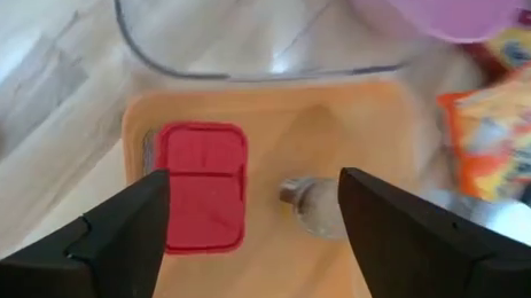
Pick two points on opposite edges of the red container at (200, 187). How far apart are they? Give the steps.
Actual size ≈ 6.5 cm
Edges: (199, 122), (199, 252)
Size in the image = 252 - 122 = 130 px
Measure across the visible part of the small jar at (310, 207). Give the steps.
Actual size ≈ 3.9 cm
Edges: (306, 177), (315, 235)
Size in the image = sqrt((315 - 306)^2 + (235 - 177)^2) = 59 px
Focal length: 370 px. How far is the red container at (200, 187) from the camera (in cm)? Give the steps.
Depth = focal length * actual size / size in the image = 370 * 6.5 / 130 = 18.5 cm
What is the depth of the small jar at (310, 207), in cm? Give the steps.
Depth = focal length * actual size / size in the image = 370 * 3.9 / 59 = 24.5 cm
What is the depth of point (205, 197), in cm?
18.5
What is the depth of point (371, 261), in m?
0.09
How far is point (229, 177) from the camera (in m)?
0.19
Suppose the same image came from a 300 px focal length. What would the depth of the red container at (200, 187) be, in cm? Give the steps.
Depth = focal length * actual size / size in the image = 300 * 6.5 / 130 = 15.0 cm
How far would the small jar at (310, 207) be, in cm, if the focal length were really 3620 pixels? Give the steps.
Depth = focal length * actual size / size in the image = 3620 * 3.9 / 59 = 239.3 cm
